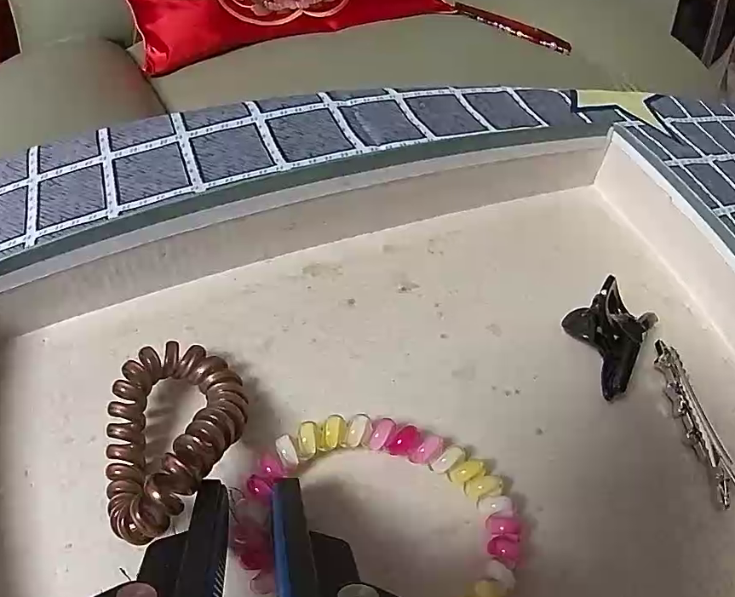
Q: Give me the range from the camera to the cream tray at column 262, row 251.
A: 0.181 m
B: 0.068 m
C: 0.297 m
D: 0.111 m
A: A
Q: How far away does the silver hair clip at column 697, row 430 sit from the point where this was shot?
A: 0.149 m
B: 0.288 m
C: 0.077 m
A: A
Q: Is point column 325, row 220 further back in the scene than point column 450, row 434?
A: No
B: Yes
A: B
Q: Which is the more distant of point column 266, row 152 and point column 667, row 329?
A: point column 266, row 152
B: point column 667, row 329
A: A
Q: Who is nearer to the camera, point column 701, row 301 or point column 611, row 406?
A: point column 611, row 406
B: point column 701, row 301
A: A
